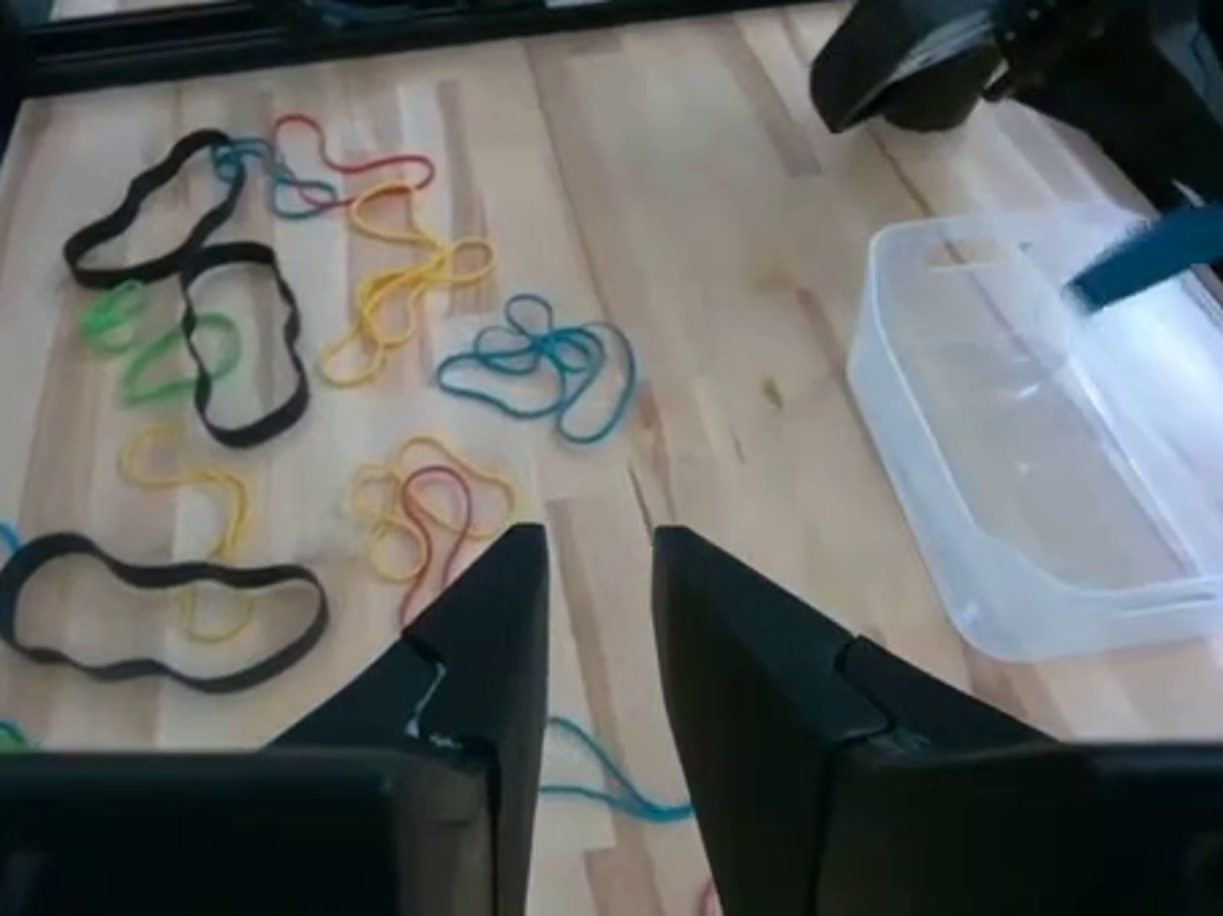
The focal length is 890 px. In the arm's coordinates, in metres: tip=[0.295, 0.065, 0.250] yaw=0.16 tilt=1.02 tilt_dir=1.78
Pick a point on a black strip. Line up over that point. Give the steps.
Black strip: at (63, 544)
Where the gripper would land: below the image
Error right in the image ≈ -0.253 m
Error up in the image ≈ 0.154 m
Image right, in the arm's axes = (cos(yaw), sin(yaw)) = (cos(0.16), sin(0.16)) = (0.987, 0.159)
Image up, in the arm's axes = (-sin(yaw), cos(yaw)) = (-0.159, 0.987)
Move = error right × image right + error up × image up = -0.253 × (0.987, 0.159) + 0.154 × (-0.159, 0.987) = (-0.274, 0.112) m
New position = tip + move = (0.295, 0.065) + (-0.274, 0.112) = (0.021, 0.177) m
Distance to move = √((-0.274)² + 0.112²) = 0.296 m
Lined up already (within 0.02 m)? 0.296 ≥ 0.02, so no
